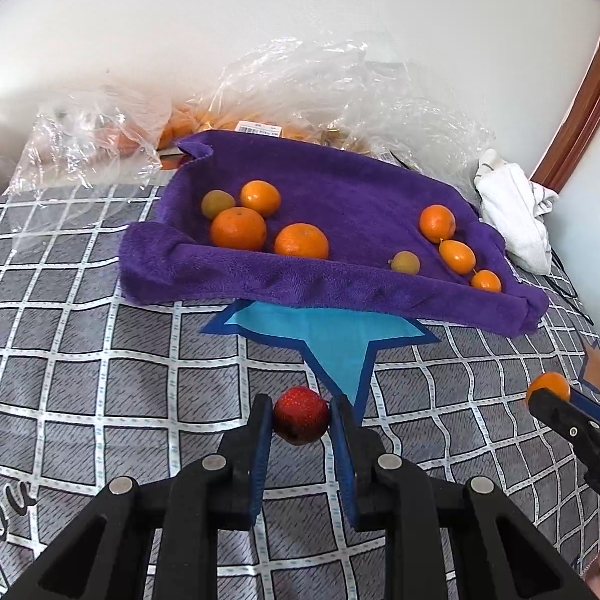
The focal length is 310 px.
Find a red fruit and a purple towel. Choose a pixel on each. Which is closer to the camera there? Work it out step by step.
Red fruit: at (300, 410), depth ≈ 11.0 cm
Purple towel: at (367, 204), depth ≈ 31.5 cm
Depths: 11.0 < 31.5
Closer to the camera: red fruit
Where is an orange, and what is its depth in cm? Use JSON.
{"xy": [236, 227], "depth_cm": 20.2}
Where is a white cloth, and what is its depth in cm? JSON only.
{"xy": [515, 204], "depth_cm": 33.9}
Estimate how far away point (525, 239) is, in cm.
32.5
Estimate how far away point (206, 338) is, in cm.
18.4
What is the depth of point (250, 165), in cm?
29.7
